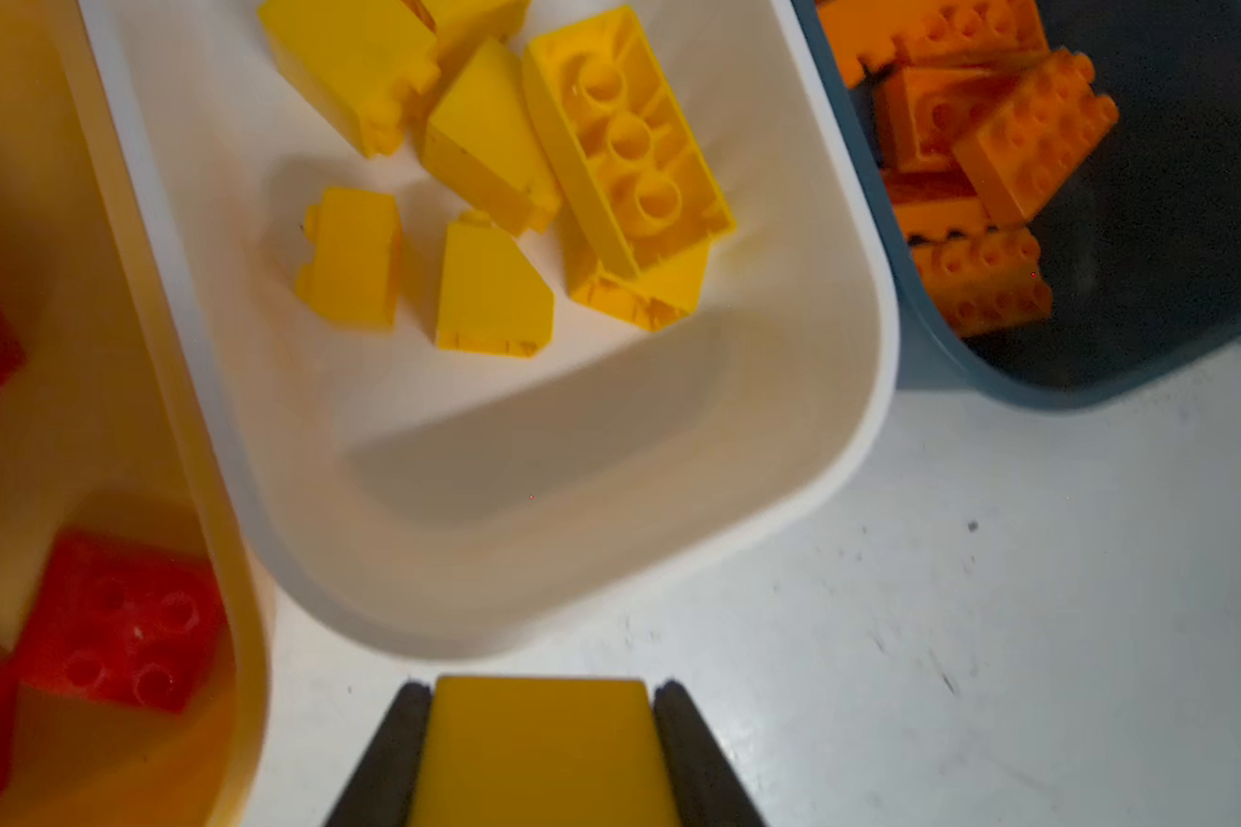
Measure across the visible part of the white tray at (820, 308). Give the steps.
Real span ≈ 16.1 cm
Edges: (159, 261), (810, 58)
Span in pixels = √((810 − 159)² + (261 − 58)²) = 682 px
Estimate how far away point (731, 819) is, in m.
0.07
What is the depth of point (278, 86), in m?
0.20
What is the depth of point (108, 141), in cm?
12.9
